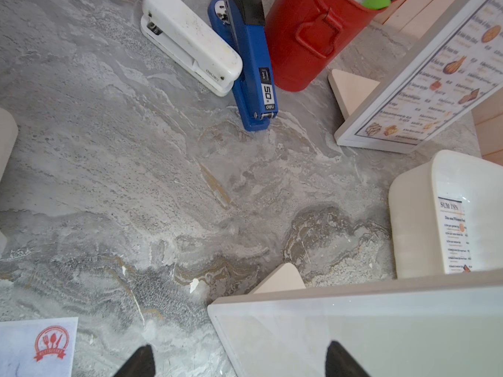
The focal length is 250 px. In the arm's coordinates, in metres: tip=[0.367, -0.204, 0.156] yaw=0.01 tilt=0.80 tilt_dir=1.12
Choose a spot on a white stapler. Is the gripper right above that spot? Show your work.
White stapler: at (194, 43)
Going straight down, the gripper lands at: (174, 309)
Gap right in the image ≈ -0.001 m
Gap up in the image ≈ 0.223 m
Image right, in the arm's axes = (cos(yaw), sin(yaw)) = (cos(0.01), sin(0.01)) = (1.000, 0.010)
Image up, in the arm's axes = (-sin(yaw), cos(yaw)) = (-0.010, 1.000)
Move = gap right × image right + gap up × image up = -0.001 × (1.000, 0.010) + 0.223 × (-0.010, 1.000) = (-0.003, 0.223) m
New position = tip + move = (0.367, -0.204) + (-0.003, 0.223) = (0.364, 0.019) m
Length of the move = √((-0.003)² + 0.223²) = 0.223 m
Lined up (within 0.02 m)? 0.223 ≥ 0.02, so no
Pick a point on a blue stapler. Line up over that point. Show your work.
Blue stapler: at (253, 74)
Going straight down, the gripper lands at: (174, 309)
Gap right in the image ≈ 0.059 m
Gap up in the image ≈ 0.209 m
Image right, in the arm's axes = (cos(yaw), sin(yaw)) = (cos(0.01), sin(0.01)) = (1.000, 0.010)
Image up, in the arm's axes = (-sin(yaw), cos(yaw)) = (-0.010, 1.000)
Move = gap right × image right + gap up × image up = 0.059 × (1.000, 0.010) + 0.209 × (-0.010, 1.000) = (0.057, 0.210) m
New position = tip + move = (0.367, -0.204) + (0.057, 0.210) = (0.424, 0.006) m
Length of the move = √(0.057² + 0.210²) = 0.218 m
Lined up before the move (within 0.02 m)? 0.218 ≥ 0.02, so no
